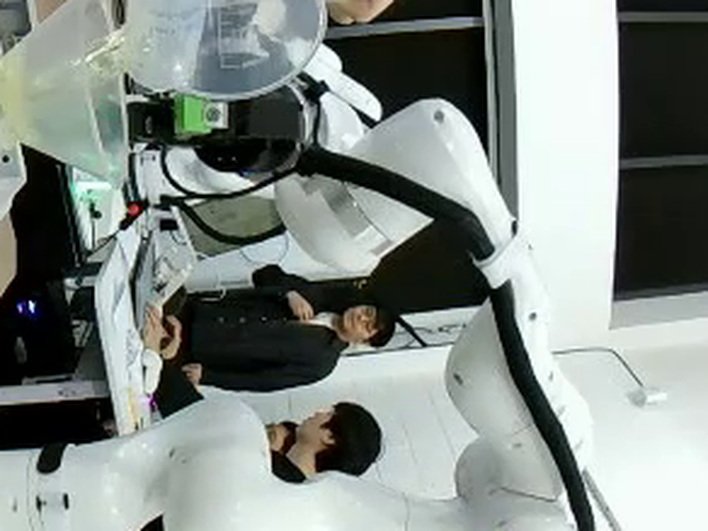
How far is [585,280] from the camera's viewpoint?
4742mm

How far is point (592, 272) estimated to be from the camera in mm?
4731

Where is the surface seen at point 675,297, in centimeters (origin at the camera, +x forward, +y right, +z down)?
(489.6, 187.5, 15.9)

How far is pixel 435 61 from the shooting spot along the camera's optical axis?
14.557ft

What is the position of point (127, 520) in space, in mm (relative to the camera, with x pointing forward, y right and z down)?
(827, -221, 253)

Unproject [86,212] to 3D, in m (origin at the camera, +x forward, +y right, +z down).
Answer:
(1.864, -0.583, -0.121)

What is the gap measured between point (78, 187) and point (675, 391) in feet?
10.767

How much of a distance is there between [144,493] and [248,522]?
0.131m

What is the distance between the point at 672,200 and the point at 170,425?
171.62 inches

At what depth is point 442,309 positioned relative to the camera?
16.005 ft

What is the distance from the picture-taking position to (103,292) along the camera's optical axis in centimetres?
192.2

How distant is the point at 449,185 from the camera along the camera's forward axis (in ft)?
2.291

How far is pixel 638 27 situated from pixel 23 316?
3366 millimetres

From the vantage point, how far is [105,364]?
192.3 centimetres

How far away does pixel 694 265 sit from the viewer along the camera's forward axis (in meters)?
4.917

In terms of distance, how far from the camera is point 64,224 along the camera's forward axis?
183.1 cm
